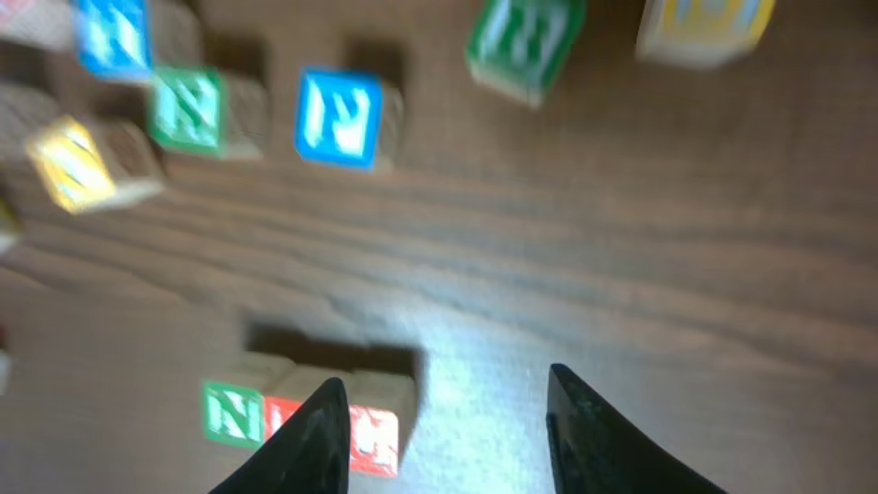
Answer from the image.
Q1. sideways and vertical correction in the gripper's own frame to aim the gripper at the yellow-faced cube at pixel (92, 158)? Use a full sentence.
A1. The gripper should go 14.3 cm to the left and 2.8 cm up.

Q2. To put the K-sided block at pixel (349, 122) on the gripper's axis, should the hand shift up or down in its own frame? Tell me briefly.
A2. The gripper should go up.

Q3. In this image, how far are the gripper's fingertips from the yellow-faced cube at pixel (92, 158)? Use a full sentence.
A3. The gap from the gripper tips to the yellow-faced cube at pixel (92, 158) is around 18.2 cm.

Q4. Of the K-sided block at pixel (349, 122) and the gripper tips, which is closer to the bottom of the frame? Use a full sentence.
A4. The gripper tips are closer to the bottom edge than the K-sided block at pixel (349, 122).

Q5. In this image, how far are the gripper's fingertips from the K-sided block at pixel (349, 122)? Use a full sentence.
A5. The gap from the gripper tips to the K-sided block at pixel (349, 122) is around 10.6 cm.

